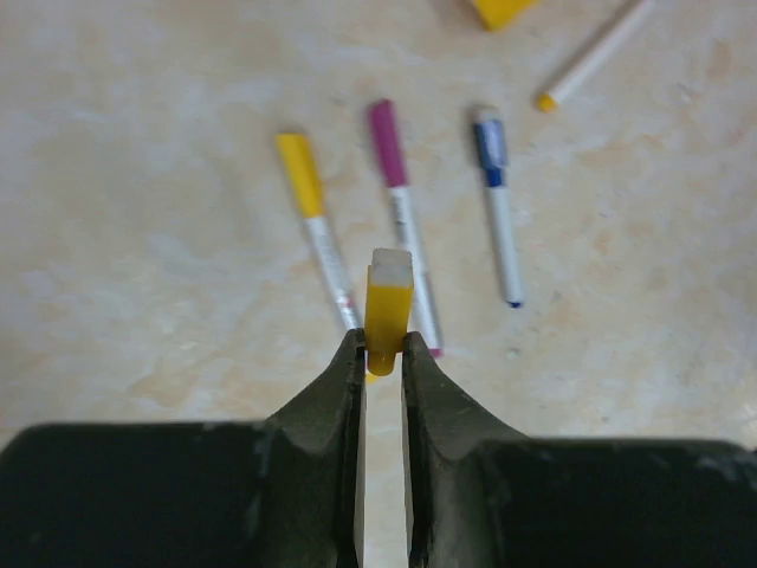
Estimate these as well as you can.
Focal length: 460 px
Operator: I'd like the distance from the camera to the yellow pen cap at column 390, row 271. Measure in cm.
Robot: I'd say 12.8 cm.
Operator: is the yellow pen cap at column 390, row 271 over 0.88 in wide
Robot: No.
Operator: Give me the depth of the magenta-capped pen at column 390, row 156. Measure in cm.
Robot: The depth is 22.5 cm.
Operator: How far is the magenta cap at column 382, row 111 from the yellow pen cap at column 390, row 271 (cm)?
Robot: The distance is about 12.0 cm.
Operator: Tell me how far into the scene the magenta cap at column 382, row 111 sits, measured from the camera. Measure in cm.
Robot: Its depth is about 21.9 cm.
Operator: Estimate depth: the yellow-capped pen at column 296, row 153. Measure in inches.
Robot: Around 8.6 in.
